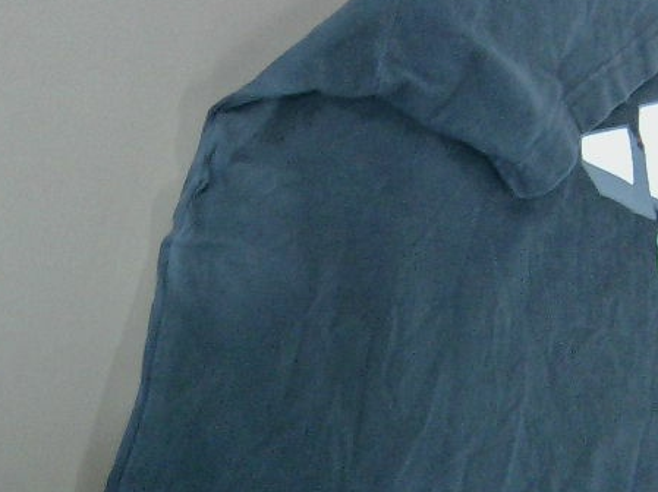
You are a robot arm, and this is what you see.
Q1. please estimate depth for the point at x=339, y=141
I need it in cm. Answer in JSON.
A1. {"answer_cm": 33.4}

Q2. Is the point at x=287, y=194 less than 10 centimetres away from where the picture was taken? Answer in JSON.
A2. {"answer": false}

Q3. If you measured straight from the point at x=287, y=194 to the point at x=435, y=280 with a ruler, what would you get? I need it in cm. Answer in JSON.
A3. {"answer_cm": 8.4}

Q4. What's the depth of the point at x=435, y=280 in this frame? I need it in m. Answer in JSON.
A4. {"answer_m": 0.333}

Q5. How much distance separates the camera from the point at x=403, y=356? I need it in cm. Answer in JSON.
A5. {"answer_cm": 31.4}

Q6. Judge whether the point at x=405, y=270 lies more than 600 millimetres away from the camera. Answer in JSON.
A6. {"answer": false}

